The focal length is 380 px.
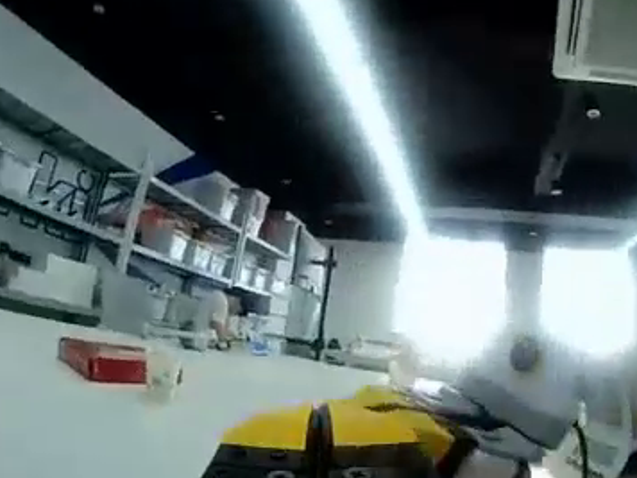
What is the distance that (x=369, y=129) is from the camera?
301.4 centimetres

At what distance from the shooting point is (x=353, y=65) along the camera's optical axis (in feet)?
7.516

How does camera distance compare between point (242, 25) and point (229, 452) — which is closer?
point (229, 452)

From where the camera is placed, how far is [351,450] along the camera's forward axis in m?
0.084

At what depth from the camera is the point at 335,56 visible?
2.231m

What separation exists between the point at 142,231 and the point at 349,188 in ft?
8.243

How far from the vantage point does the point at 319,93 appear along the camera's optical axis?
2.914m

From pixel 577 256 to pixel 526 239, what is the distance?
31.46 inches

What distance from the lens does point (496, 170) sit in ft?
11.624

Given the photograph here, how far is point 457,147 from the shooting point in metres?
3.319

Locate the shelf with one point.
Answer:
(38, 219)

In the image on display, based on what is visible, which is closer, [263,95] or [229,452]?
[229,452]

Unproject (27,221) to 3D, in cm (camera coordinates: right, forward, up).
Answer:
(-215.8, 220.3, 12.1)

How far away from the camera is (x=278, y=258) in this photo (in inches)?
196.07

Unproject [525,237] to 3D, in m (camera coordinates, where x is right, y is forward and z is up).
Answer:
(2.902, 4.786, 0.017)

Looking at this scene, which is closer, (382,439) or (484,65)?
(382,439)

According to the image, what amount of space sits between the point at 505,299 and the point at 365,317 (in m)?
1.968

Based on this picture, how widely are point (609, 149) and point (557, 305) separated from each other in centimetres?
245.9
